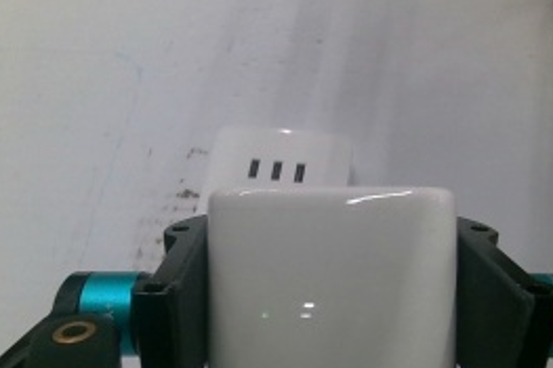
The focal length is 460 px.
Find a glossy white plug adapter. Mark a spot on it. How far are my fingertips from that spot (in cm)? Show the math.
Where the fingertips would meet: pixel (325, 272), depth ≈ 11.2 cm
Glossy white plug adapter: pixel (335, 257), depth ≈ 9.2 cm
Ahead = object depth - fingertip depth = 9.2 - 11.2 = -2.0 cm
Right of the fingertips ≈ 0.0 cm
Down from the fingertips ≈ -0.4 cm
Distance = √(ahead² + right² + down²) = √((-2.0)² + 0.0² + (-0.4)²) = 2.0 cm
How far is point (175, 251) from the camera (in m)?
0.09
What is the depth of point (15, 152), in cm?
34.3
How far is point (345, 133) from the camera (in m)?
0.32
